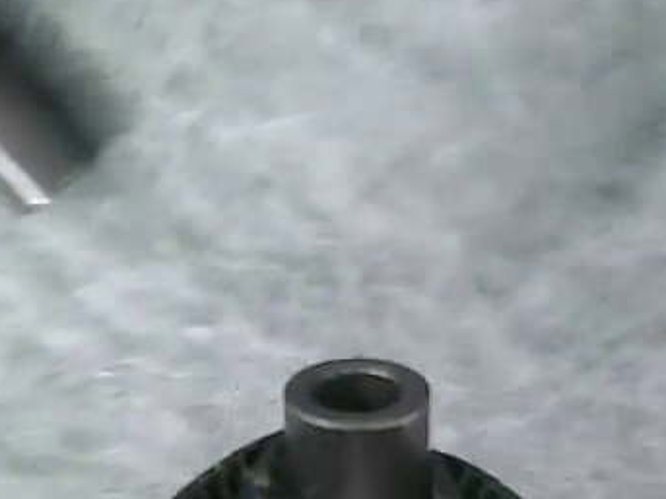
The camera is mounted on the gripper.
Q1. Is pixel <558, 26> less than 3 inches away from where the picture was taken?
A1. no

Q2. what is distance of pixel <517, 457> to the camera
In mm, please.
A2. 182 millimeters

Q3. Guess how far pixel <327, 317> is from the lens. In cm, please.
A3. 17.7 centimeters

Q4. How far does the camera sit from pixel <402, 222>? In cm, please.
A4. 16.8 centimeters

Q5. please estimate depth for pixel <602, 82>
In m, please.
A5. 0.153 meters

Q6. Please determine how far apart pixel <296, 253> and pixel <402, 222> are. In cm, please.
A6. 2.2 centimeters

